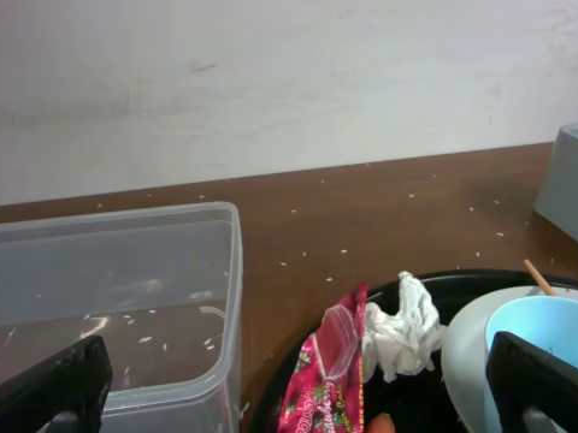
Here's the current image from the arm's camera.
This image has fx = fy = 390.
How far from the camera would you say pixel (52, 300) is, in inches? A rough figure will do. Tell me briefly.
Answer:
Pixel (52, 300) sits about 14 inches away.
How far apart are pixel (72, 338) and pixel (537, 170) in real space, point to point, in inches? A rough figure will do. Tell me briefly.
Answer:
Around 25 inches.
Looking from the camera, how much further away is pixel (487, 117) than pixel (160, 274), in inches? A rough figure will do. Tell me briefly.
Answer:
By about 11 inches.
